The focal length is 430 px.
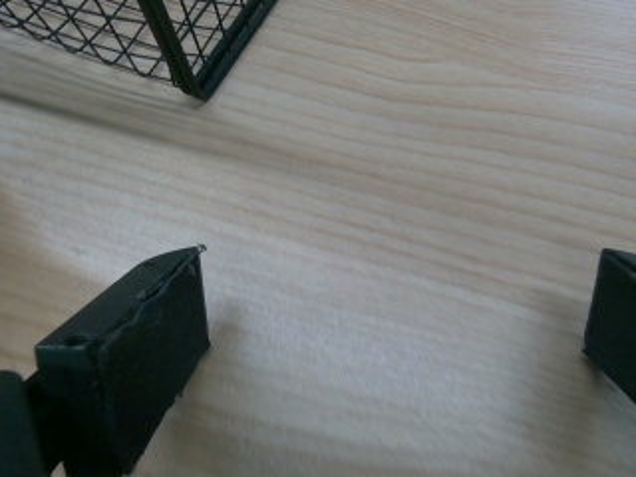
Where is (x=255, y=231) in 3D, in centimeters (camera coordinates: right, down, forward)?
(-1.6, -0.2, 11.5)

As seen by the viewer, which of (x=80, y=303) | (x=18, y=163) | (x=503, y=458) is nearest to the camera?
(x=503, y=458)

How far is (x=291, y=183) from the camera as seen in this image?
0.121 m

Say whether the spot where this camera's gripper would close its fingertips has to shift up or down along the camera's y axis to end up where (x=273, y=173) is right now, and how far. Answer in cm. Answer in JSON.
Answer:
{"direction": "up", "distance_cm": 2.5}

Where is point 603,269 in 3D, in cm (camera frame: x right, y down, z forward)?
(5.3, 0.6, 7.6)

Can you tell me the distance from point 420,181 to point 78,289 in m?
0.092

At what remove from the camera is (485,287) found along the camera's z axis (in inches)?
4.06

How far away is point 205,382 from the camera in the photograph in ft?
0.323

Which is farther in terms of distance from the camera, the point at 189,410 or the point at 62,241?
the point at 62,241

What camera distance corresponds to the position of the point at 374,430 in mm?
91

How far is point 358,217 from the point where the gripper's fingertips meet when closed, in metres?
0.015

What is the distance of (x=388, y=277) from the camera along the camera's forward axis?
106 mm

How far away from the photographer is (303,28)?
0.149 metres

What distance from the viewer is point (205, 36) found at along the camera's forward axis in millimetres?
150

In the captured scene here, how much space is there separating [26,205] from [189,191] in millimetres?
44

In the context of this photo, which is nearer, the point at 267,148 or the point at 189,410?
the point at 189,410

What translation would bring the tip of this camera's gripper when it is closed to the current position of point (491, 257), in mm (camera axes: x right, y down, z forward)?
(25, -2, -5)

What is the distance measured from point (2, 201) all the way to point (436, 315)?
12.0cm

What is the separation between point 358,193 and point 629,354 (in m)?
0.072

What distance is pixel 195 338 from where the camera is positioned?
0.085m

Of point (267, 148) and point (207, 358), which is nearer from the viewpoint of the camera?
point (207, 358)

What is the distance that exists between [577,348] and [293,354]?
0.066m

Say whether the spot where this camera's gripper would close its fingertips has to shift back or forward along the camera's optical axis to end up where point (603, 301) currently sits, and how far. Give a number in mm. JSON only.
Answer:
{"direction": "back", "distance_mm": 35}

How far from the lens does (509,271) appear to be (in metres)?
0.104

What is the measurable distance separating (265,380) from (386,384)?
0.027m

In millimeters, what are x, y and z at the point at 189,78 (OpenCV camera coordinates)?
(-36, -46, 126)

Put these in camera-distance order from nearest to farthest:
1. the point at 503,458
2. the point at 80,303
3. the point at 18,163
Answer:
the point at 503,458 → the point at 80,303 → the point at 18,163
